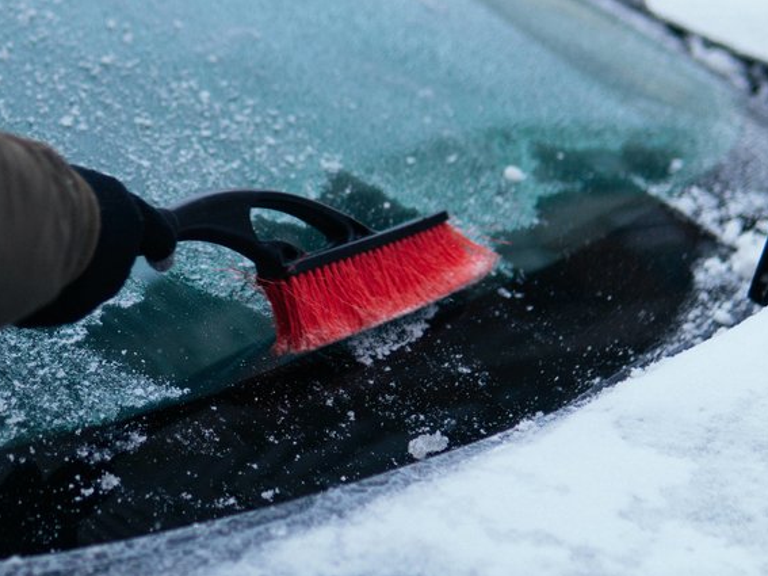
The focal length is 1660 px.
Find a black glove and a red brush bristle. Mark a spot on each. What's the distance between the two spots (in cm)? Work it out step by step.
Black glove: pixel (109, 252), depth ≈ 112.8 cm
Red brush bristle: pixel (373, 288), depth ≈ 147.1 cm
Gap across the image ≈ 22.5 cm
Depth gap = 147.1 − 112.8 = 34.3 cm
Total distance = √(gap across the image² + depth gap²) = √(22.5² + 34.3²) = 41.0 cm
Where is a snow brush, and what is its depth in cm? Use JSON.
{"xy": [321, 273], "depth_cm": 143.7}
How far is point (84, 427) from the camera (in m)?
1.280
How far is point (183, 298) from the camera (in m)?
1.407
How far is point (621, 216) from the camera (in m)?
1.664
